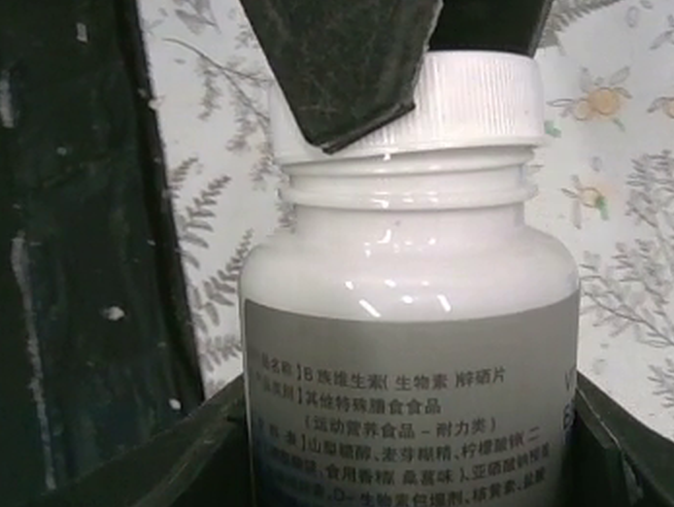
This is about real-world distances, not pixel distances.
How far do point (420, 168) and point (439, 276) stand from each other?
0.014 metres

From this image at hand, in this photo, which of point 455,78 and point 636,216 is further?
point 636,216

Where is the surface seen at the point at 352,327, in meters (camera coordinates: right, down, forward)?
(0.002, 0.009, 0.093)

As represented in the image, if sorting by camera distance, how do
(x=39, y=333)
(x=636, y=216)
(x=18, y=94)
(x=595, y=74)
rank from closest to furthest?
(x=636, y=216) → (x=595, y=74) → (x=39, y=333) → (x=18, y=94)

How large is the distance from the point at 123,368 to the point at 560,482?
0.275 m

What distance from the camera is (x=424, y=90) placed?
0.307ft

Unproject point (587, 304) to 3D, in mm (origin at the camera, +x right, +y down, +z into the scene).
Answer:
(99, 20, 294)

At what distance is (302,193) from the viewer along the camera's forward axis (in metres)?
0.101

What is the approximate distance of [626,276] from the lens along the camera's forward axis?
0.292 m

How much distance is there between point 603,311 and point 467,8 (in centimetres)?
19.8

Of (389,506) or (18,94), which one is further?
(18,94)

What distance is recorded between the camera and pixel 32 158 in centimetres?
39.1

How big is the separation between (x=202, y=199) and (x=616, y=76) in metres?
0.190

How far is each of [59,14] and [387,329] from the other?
37.6 centimetres

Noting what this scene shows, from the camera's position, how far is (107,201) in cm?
37.4

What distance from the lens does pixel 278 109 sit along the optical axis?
0.101m

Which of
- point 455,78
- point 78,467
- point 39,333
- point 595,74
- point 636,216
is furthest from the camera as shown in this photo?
point 39,333

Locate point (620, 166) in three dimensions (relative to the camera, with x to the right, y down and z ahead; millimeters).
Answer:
(116, -36, 304)

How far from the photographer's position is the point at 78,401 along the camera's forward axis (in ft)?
1.147

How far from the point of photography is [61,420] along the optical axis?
1.145ft

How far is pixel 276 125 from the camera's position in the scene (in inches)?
4.01

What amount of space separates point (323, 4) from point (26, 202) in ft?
1.089

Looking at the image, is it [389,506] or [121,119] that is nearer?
[389,506]
